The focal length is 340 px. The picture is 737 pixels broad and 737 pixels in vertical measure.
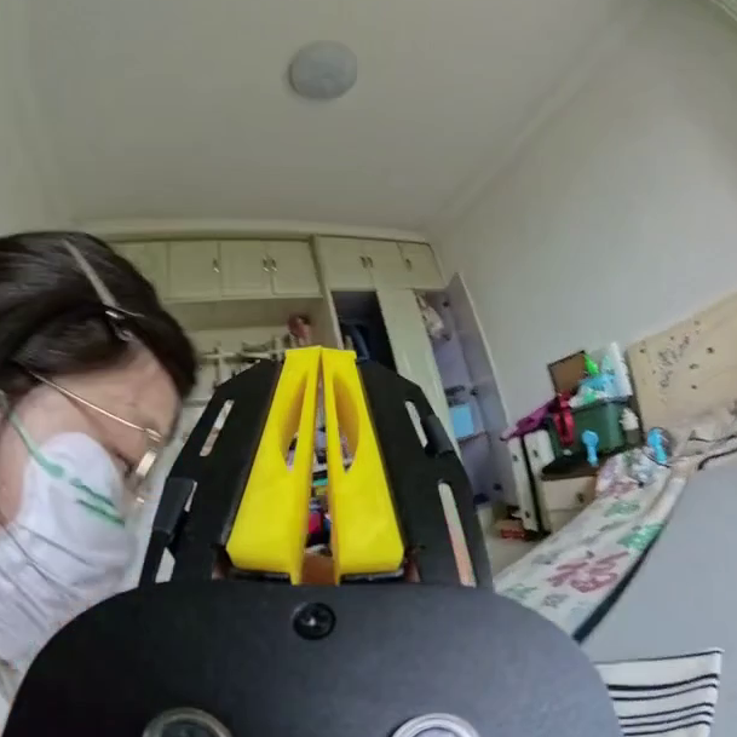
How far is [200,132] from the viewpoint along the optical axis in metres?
1.840

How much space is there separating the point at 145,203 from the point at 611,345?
3.769 meters

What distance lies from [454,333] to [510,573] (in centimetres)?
271.6

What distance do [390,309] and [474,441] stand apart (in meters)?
1.514

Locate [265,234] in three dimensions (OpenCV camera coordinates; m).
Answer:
(-0.918, -1.237, 2.884)

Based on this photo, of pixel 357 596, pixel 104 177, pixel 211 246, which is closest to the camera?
pixel 357 596

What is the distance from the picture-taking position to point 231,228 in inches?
107.03

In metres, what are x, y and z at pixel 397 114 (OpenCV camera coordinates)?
(0.279, -1.844, 2.106)

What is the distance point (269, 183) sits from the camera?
8.175 ft

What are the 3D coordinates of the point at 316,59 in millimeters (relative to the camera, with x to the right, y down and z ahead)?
(-237, -1880, 1558)

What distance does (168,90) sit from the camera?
1.451 meters

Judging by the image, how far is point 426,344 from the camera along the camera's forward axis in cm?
316.9

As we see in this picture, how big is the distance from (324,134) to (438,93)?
89.7 centimetres

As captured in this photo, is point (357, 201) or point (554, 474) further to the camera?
point (357, 201)

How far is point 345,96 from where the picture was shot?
6.172 ft

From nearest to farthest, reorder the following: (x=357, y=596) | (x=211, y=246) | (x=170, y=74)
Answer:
(x=357, y=596), (x=170, y=74), (x=211, y=246)

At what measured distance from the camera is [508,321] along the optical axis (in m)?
2.909

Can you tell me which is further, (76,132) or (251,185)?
(251,185)

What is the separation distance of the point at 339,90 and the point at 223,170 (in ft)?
3.540

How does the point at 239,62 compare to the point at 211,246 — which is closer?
the point at 239,62

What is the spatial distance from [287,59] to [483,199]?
6.950 feet

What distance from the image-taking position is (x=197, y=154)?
2.004 metres

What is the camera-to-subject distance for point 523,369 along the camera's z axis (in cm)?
282.3
